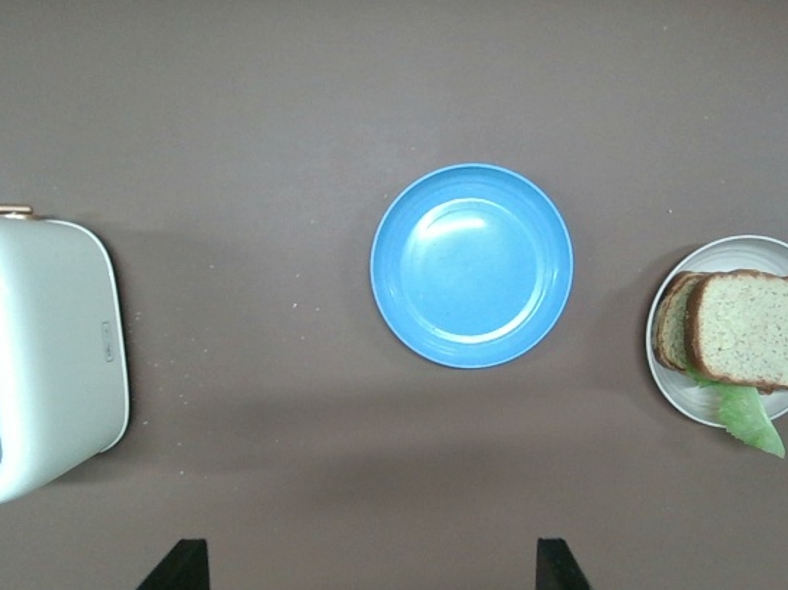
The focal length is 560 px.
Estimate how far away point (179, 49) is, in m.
0.53
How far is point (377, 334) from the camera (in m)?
0.57
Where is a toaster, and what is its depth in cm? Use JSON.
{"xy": [37, 387], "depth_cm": 41.5}
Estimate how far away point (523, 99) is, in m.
0.55
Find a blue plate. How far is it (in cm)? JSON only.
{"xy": [470, 258], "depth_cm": 55.4}
